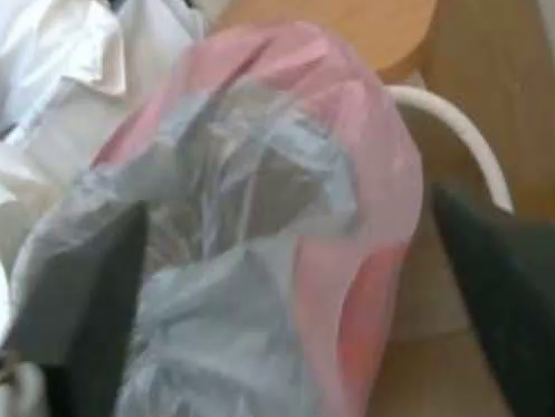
What's the distance to pixel 534,155 from the camera position? Use a full sentence.

The range from the camera to pixel 534,155 is 59.7 centimetres.

Report the point-to-point distance between pixel 534,155 and pixel 126,49. Use a full sentence.

From pixel 534,155 to pixel 126,49 it is 54.1 centimetres.

Camera distance of pixel 528,153? Use a full sentence.

Seen from the camera, pixel 528,153 lies at a depth of 58.1 centimetres.

